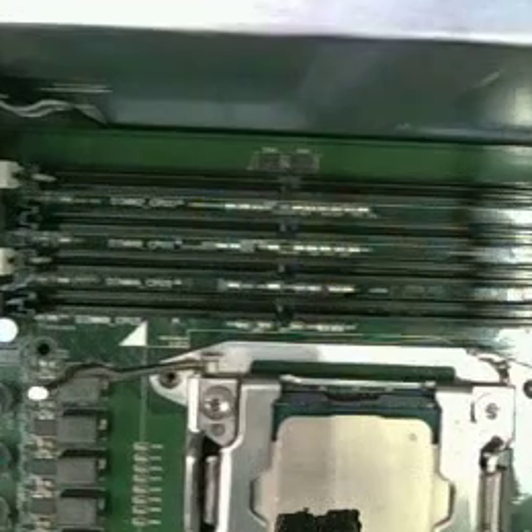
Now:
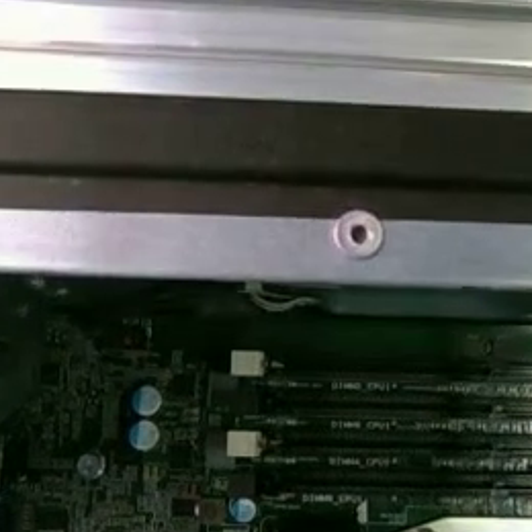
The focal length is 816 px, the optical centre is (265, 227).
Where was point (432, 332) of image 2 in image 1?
[223, 144]
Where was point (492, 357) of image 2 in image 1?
[289, 172]
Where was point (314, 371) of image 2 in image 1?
[88, 185]
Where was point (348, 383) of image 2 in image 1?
[129, 199]
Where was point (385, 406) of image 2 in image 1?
[167, 223]
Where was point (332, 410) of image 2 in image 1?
[107, 227]
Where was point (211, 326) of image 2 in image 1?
out of view
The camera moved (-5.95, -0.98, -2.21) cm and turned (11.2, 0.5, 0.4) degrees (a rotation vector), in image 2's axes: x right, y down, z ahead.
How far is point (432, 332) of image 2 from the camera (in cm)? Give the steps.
In image 1: (223, 144)
Lens distortion: small
With the camera's turn undone = (223, 144) rotated by (-11.2, -0.5, -0.4) degrees = (216, 304)
Parallax in x = 216 - 432 = -216 px
Pixels from centre = 216 - 265 = -49 px
Depth = (focal length * move right - pixels from centre * move ahead) / parallax = (816 * (-5.95) - (-49) * (-2.21)) / (-216) = (-4855.2 - 108.29) / (-216) = -4963.49 / (-216) = 23.0 cm
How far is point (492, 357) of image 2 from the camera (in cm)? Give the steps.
In image 1: (289, 172)
Lens distortion: small
With the camera's turn undone = (289, 172) rotated by (-11.2, -0.5, -0.4) degrees = (282, 332)
Parallax in x = 282 - 492 = -210 px
Pixels from centre = 282 - 265 = 17 px
Depth = (focal length * move right - pixels from centre * move ahead) / parallax = (816 * (-5.95) - 17 * (-2.21)) / (-210) = (-4855.2 - (-37.57)) / (-210) = -4817.63 / (-210) = 22.9 cm
